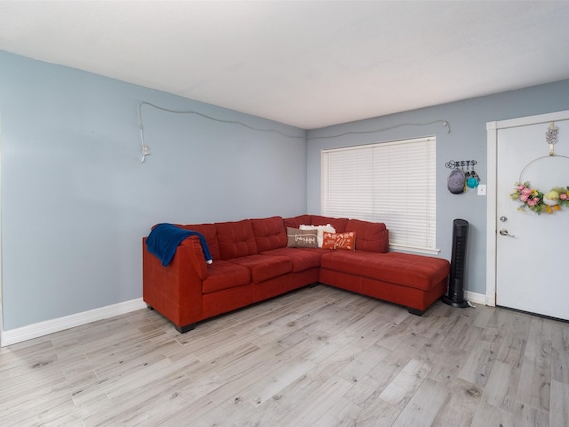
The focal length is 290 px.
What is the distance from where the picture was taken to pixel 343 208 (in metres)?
4.93

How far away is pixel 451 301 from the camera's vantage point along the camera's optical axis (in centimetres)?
344

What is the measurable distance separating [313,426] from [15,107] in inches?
133

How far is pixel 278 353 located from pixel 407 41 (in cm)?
268

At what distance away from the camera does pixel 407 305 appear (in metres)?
3.18

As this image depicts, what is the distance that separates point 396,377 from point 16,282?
3240 millimetres

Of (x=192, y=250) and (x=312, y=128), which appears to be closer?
(x=192, y=250)

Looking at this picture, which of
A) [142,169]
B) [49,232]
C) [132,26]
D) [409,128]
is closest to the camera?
[132,26]

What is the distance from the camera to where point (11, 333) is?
8.04ft

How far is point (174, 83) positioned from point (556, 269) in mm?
4502

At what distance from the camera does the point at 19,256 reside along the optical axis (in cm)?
248

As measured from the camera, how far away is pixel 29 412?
169 cm

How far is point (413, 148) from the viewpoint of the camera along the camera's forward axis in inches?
161

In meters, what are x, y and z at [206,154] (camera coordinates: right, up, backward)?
(-1.04, 0.78, -3.79)

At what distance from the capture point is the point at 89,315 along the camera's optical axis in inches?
113

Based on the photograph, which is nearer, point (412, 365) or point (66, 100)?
point (412, 365)

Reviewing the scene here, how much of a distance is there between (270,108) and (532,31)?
2.74 metres

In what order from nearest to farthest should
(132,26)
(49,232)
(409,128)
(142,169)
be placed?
(132,26), (49,232), (142,169), (409,128)

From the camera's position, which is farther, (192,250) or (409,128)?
(409,128)

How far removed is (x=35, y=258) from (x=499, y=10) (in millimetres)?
4101

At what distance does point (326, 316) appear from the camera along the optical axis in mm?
3113

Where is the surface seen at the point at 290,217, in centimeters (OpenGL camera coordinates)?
(10, -7, -506)

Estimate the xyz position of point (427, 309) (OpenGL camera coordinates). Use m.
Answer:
(1.61, -1.09, -3.30)
